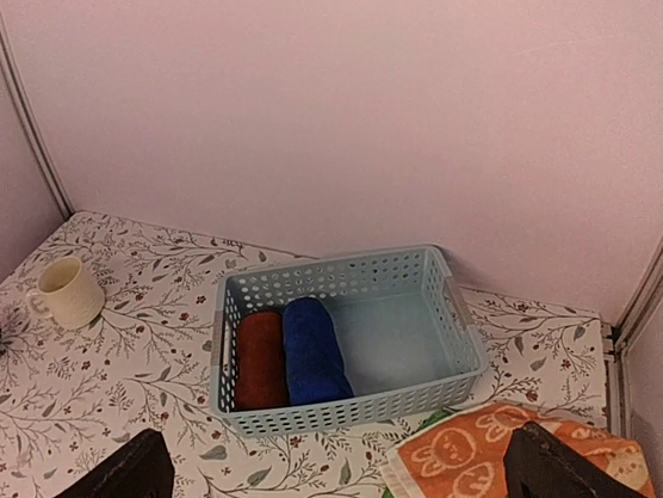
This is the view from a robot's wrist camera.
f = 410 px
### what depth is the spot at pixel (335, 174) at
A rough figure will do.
550 millimetres

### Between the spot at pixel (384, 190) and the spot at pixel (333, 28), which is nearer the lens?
the spot at pixel (333, 28)

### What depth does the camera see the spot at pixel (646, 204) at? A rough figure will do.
394 millimetres

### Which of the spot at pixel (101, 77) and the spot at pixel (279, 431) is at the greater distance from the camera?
the spot at pixel (101, 77)

